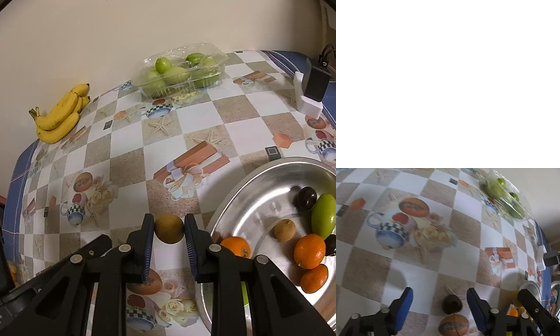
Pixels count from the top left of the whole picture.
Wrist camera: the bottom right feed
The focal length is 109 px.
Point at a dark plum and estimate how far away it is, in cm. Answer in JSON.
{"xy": [452, 303], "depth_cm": 12.9}
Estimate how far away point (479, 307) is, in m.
0.079
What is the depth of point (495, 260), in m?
0.193
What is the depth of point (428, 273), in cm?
14.7
